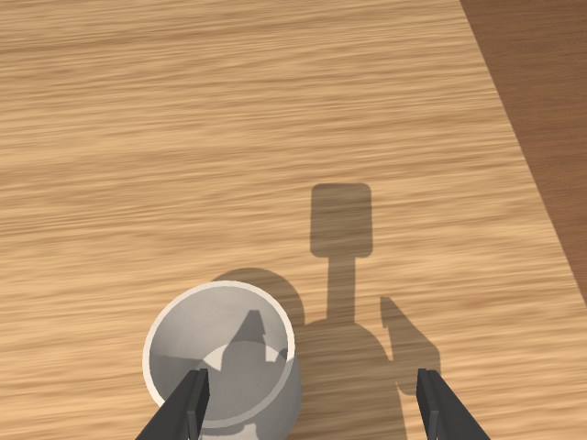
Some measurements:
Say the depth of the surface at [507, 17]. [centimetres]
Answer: 167.1 cm
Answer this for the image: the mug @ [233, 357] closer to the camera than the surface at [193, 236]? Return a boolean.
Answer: True
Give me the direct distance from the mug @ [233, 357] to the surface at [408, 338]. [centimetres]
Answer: 10.5 cm
